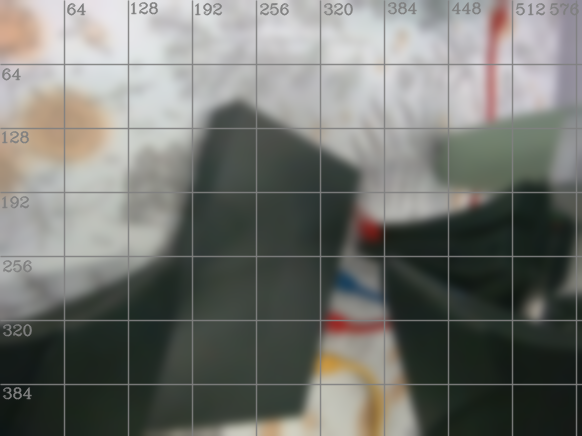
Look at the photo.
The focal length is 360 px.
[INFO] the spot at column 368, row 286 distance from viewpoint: 28.7 cm
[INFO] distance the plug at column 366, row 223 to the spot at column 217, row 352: 13.5 cm
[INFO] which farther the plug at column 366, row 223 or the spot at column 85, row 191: The plug at column 366, row 223
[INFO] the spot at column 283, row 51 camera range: 21.7 cm
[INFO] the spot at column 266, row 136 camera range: 18.3 cm
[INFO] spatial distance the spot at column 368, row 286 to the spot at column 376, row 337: 4.8 cm
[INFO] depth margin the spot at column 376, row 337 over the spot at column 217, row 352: 12.6 cm
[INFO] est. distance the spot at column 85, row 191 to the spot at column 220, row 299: 7.8 cm
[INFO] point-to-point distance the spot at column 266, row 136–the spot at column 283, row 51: 7.0 cm
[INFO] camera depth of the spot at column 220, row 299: 17.3 cm
